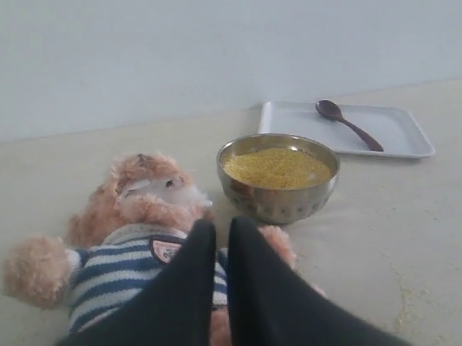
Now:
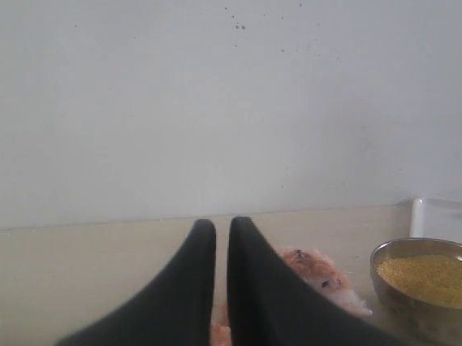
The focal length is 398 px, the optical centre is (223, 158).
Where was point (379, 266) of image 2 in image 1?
[226, 163]
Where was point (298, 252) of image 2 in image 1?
[140, 155]
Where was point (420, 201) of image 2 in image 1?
[268, 103]
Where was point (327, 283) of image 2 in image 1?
[171, 182]
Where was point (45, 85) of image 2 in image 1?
out of view
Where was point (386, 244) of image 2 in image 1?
[232, 143]
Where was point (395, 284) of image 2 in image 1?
[240, 178]
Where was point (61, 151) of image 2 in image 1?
out of view
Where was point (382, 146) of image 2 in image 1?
[233, 51]
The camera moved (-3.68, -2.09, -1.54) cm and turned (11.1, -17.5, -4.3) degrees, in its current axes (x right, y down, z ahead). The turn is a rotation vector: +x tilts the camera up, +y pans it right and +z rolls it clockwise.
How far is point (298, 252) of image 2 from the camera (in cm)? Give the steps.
Same point in image 1: (140, 155)
Lens distortion: small
Without the rotation = (140, 155) rotated by (-11.1, 17.5, 4.3) degrees = (260, 231)
Shift in x = 260 − 298 = -38 px
Pixels from centre = 260 − 223 = 37 px
Depth = (focal length × move right − pixels from centre × move ahead) / shift = (398 × (-3.68) − 37 × (-1.54)) / (-38) = (-1464.64 − (-56.98)) / (-38) = -1407.66 / (-38) = 37.0 cm
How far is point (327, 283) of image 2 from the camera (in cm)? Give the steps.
Same point in image 1: (171, 182)
Lens distortion: small
Without the rotation = (171, 182) rotated by (-11.1, 17.5, 4.3) degrees = (289, 263)
Shift in x = 289 − 327 = -38 px
Pixels from centre = 289 − 223 = 66 px
Depth = (focal length × move right − pixels from centre × move ahead) / shift = (398 × (-3.68) − 66 × (-1.54)) / (-38) = (-1464.64 − (-101.64)) / (-38) = -1363 / (-38) = 35.9 cm
